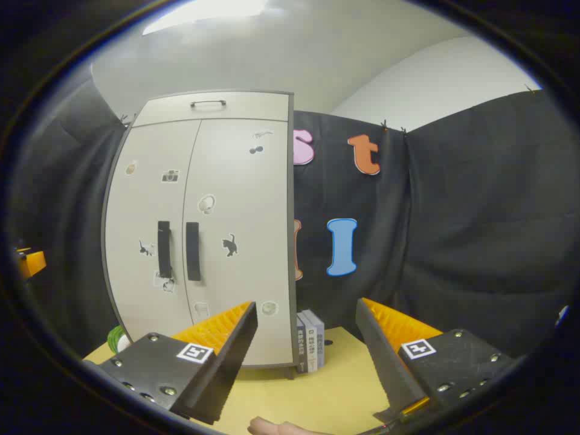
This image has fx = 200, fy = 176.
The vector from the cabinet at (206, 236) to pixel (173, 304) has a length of 23 cm.
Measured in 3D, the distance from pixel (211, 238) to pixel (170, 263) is 13 cm.
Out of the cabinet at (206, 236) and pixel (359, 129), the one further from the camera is pixel (359, 129).
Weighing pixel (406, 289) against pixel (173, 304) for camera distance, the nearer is pixel (173, 304).
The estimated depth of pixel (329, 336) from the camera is 78 cm.
